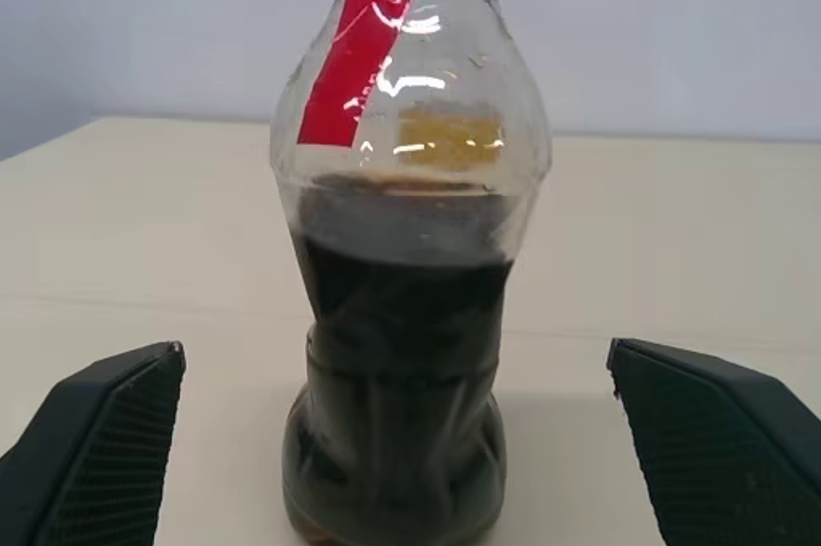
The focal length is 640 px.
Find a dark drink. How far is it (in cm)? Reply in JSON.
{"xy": [431, 490], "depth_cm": 14.8}
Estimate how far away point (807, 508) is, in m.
0.061
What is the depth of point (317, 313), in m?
0.139
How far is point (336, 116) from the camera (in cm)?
12.3
